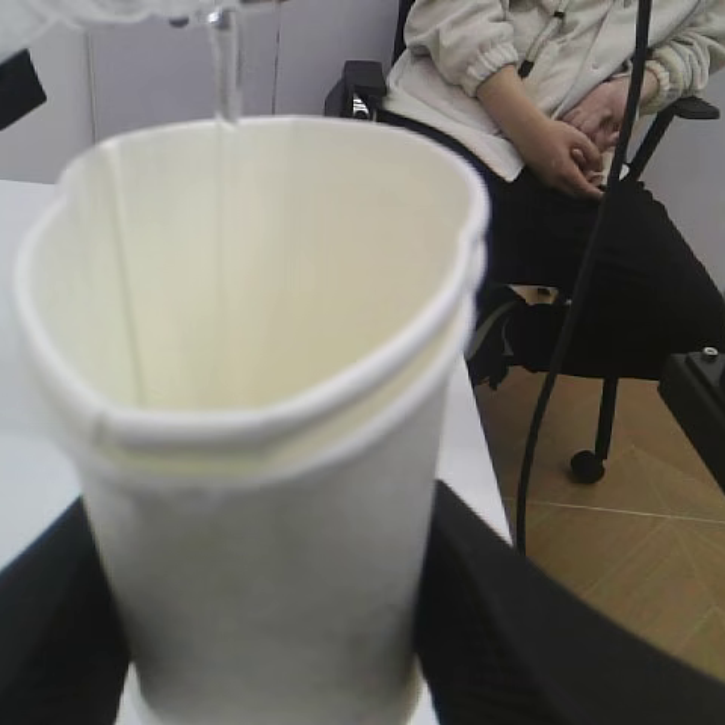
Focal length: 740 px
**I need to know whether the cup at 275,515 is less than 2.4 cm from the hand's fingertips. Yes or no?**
no

